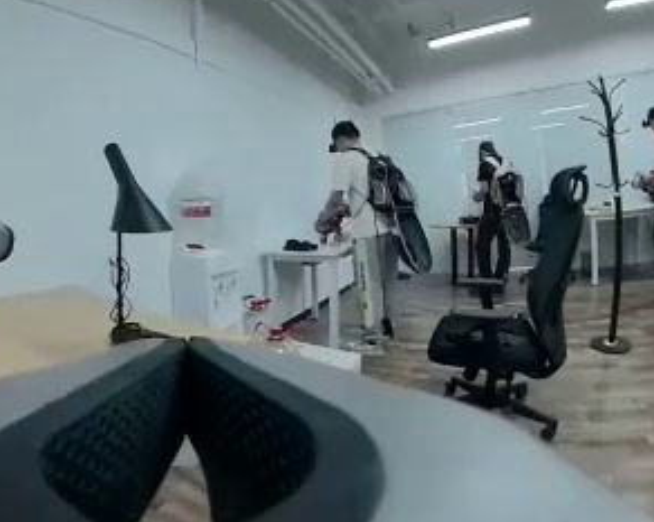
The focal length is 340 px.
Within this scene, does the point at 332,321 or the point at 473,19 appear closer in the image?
the point at 332,321

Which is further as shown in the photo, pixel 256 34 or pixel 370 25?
pixel 370 25

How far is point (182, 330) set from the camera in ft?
2.911

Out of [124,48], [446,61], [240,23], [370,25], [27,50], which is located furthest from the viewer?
[446,61]

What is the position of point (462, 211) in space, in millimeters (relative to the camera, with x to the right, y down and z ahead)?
(1954, -634, 5050)

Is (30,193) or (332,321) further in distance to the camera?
(332,321)

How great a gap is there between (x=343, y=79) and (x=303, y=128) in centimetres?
186.3

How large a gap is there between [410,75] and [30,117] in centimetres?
529.5

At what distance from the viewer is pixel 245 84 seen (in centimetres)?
240.5

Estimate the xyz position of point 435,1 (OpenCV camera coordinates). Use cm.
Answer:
(179.9, -339.3, 404.2)

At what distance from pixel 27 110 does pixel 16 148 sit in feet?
0.610

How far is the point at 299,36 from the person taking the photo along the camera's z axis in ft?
10.931

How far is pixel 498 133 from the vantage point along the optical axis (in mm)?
4669

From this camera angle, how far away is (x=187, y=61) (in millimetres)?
1796

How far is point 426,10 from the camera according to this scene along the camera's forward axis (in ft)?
13.944

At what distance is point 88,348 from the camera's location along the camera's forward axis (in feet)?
2.240

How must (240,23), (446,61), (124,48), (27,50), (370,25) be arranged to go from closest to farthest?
(27,50), (124,48), (240,23), (370,25), (446,61)

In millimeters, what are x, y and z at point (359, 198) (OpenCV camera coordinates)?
(239, -434, 2470)

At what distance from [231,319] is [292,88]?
2.404 m

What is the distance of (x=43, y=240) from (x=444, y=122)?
5232 millimetres

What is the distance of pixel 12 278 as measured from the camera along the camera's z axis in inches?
38.77

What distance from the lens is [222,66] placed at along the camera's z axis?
7.013 ft

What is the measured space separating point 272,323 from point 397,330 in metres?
1.300
